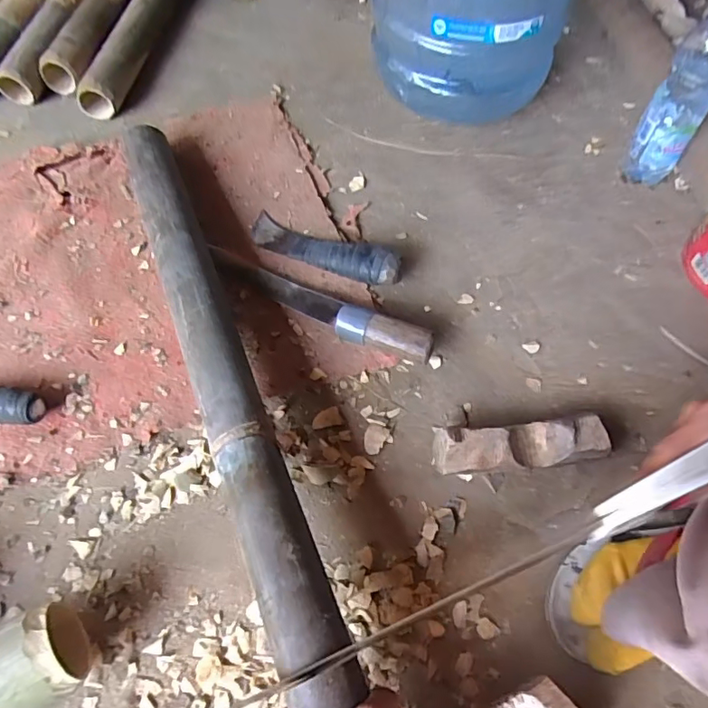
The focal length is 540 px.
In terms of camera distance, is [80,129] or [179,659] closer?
[179,659]

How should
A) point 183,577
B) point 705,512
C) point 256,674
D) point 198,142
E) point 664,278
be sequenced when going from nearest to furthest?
point 705,512 → point 256,674 → point 183,577 → point 664,278 → point 198,142

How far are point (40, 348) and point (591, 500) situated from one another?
59.7 cm

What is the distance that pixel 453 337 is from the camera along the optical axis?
2.015ft

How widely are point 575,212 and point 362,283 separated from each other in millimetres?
302

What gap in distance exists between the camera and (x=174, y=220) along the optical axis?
595mm

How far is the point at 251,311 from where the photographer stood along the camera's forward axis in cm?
60.8

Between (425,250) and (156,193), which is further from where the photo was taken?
(425,250)

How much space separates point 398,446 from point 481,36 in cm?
49.0

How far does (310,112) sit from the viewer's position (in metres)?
0.788

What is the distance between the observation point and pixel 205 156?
73.0 cm

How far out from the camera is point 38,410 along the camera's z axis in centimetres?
52.5

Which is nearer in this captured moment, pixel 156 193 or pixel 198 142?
pixel 156 193

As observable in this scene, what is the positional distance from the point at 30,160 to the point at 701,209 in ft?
2.857

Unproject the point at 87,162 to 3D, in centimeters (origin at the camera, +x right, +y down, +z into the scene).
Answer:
(-35.5, -25.5, 72.3)

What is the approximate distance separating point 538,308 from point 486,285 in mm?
66

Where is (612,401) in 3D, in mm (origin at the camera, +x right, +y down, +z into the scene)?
(281, 52, 576)

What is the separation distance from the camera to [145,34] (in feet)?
2.654

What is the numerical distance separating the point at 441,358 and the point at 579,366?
0.154 metres

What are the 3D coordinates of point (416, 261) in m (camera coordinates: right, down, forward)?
(0.078, -0.114, 0.664)

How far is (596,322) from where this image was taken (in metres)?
0.624

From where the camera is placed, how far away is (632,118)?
30.36 inches

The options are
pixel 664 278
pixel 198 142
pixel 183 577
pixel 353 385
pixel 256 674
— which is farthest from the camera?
pixel 198 142
